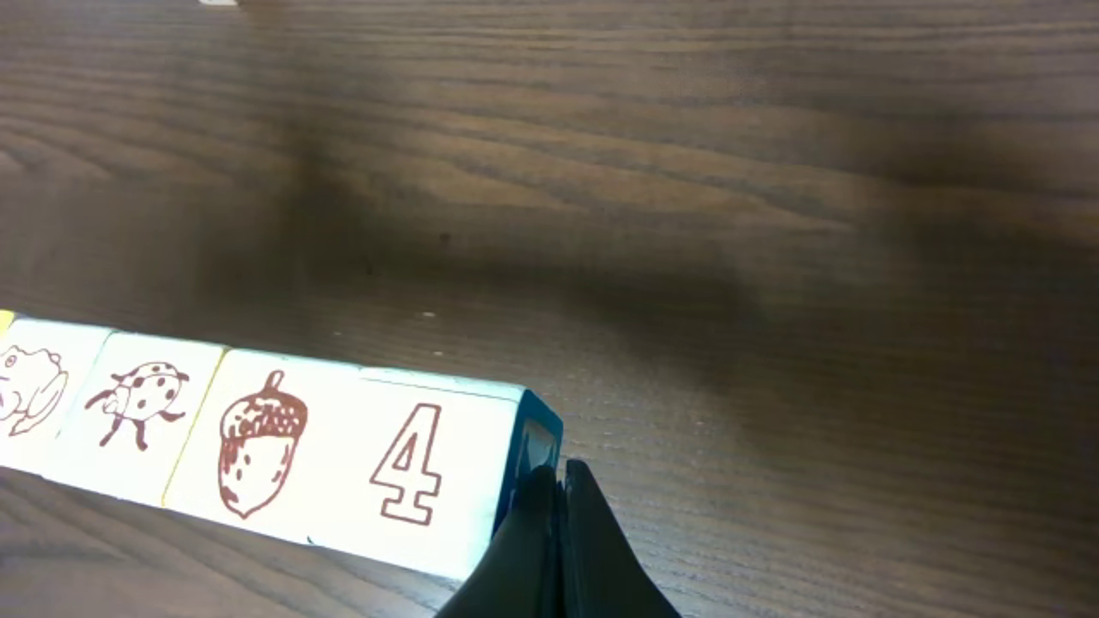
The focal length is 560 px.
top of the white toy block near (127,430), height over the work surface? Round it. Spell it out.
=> five inches
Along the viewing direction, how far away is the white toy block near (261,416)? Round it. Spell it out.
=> four inches
